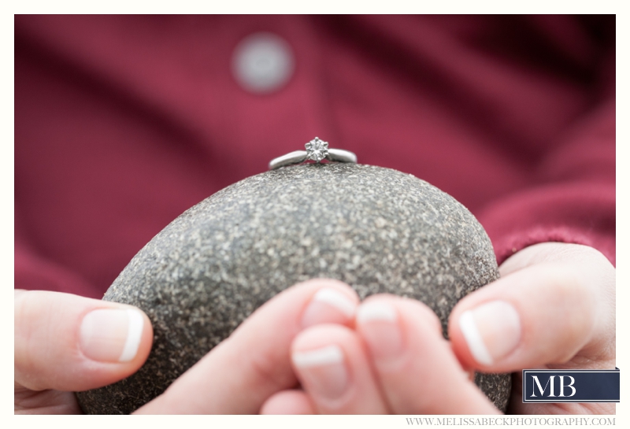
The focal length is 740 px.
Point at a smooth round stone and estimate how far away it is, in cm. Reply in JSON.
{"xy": [291, 252], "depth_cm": 14.9}
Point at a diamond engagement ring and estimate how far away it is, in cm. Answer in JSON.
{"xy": [313, 154], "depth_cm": 17.7}
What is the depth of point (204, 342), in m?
0.151
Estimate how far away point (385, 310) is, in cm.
12.7
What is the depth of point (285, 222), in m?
0.154
